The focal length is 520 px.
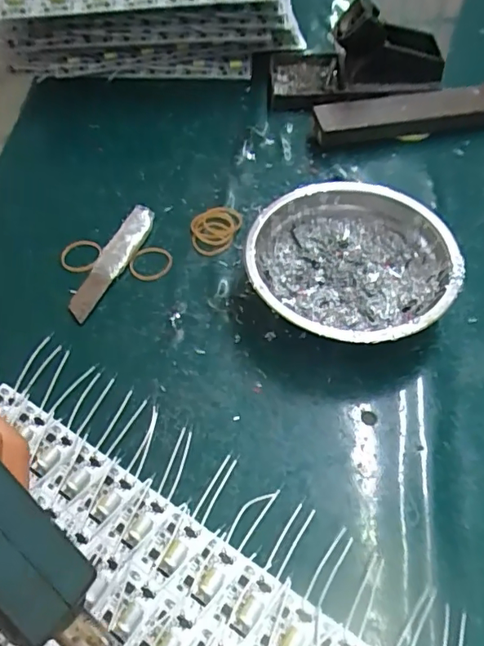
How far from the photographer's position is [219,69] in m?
0.508

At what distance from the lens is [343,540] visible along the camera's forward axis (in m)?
0.260

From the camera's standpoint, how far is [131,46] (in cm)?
48.3

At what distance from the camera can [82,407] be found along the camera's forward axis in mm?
302

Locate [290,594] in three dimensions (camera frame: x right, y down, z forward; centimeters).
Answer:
(2.4, 13.2, 24.7)

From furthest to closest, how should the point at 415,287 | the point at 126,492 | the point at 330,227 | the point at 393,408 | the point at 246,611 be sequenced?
the point at 330,227
the point at 415,287
the point at 393,408
the point at 126,492
the point at 246,611

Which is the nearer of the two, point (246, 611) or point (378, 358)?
point (246, 611)

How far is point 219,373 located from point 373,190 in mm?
158

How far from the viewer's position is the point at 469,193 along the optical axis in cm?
40.9

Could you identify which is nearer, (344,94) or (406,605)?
(406,605)

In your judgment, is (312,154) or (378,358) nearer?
(378,358)

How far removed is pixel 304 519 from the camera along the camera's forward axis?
0.268m

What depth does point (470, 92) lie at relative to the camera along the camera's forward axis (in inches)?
17.18

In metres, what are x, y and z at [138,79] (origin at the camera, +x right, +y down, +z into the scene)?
(-0.100, -0.233, 0.512)

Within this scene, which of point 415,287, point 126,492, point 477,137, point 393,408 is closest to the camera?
point 126,492

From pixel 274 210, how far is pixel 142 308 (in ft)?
0.362

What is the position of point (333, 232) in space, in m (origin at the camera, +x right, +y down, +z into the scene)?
(0.064, -0.063, 0.376)

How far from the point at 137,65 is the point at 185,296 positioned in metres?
0.279

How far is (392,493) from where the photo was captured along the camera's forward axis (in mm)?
277

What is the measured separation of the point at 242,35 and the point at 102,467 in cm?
39.9

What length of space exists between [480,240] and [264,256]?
158 mm

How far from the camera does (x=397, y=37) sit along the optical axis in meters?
0.421

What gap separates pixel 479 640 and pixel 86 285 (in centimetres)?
30.5
